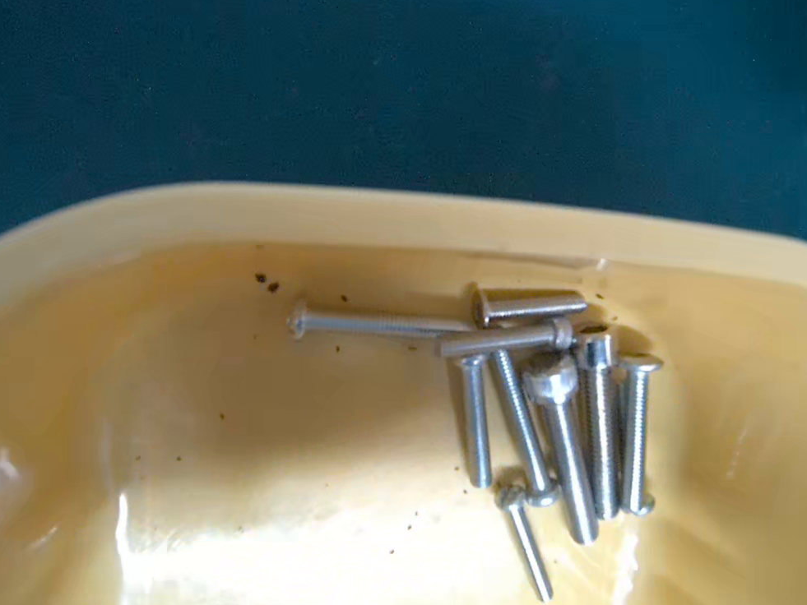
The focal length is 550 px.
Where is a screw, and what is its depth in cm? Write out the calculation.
Location: (636, 365)
Edges: (640, 355), (640, 515)
Span in pixels = 515 - 355 = 160 px
Real span ≈ 4.0 cm
Distance = focal length * real span / span in pixels = 550 * 4.0 / 160 = 13.8 cm
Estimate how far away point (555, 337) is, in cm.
13.0
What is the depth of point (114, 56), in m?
0.108
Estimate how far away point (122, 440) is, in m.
0.118
